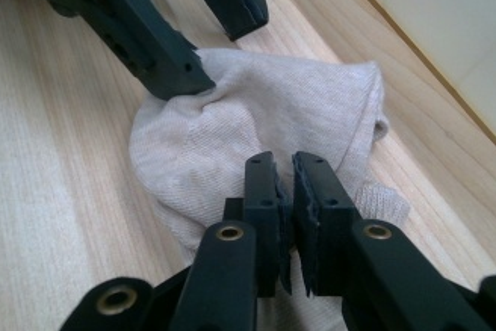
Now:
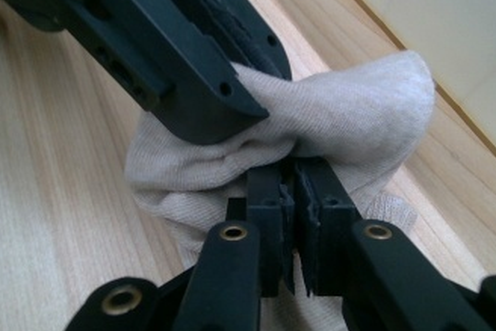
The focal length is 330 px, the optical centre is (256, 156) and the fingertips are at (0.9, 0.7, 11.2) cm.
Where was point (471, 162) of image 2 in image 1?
[463, 140]
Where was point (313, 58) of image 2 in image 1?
[316, 40]
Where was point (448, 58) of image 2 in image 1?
[445, 43]
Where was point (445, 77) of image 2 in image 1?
[442, 63]
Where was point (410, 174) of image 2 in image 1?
[407, 150]
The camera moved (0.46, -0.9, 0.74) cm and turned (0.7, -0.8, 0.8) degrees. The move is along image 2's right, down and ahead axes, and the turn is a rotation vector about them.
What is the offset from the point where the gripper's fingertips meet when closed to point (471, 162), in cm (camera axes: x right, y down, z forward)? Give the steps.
Same point in image 1: (463, 140)
Lens distortion: small
Corrected for the turn = (463, 140) rotated by (-0.7, 0.8, -0.8) degrees = (469, 141)
Shift in y = 141 - 162 = -21 px
Pixels from centre = 141 - 156 = -15 px
Depth = (focal length * move down - pixels from centre * move ahead) / shift = (330 * (-0.9) - (-15) * 0.74) / (-21) = (-297 - (-11.1)) / (-21) = -285.9 / (-21) = 13.6 cm
Right of the camera = (x - centre x) * depth / focal length = (471 - 256) * 13.6 / 330 = 8.9 cm
Down from the camera = (y - centre y) * depth / focal length = (162 - 156) * 13.6 / 330 = 0.2 cm
Offset = (right, down, depth) - fingertips = (8.9, 0.2, 13.6) - (0.9, 0.7, 11.2) = (8.0, -0.5, 2.4) cm
Between the fingers? no
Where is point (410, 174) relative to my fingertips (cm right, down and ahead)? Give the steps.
Same point in image 1: (407, 150)
Lens distortion: small
Corrected for the turn = (407, 150) rotated by (-0.7, 0.8, -0.8) degrees = (413, 152)
Shift in y = 152 - 174 = -22 px
Pixels from centre = 152 - 156 = -4 px
Depth = (focal length * move down - pixels from centre * move ahead) / shift = (330 * (-0.9) - (-4) * 0.74) / (-22) = (-297 - (-2.96)) / (-22) = -294.04 / (-22) = 13.4 cm
Right of the camera = (x - centre x) * depth / focal length = (410 - 256) * 13.4 / 330 = 6.3 cm
Down from the camera = (y - centre y) * depth / focal length = (174 - 156) * 13.4 / 330 = 0.7 cm
Offset = (right, down, depth) - fingertips = (6.3, 0.7, 13.4) - (0.9, 0.7, 11.2) = (5.4, 0.0, 2.2) cm
Between the fingers? no
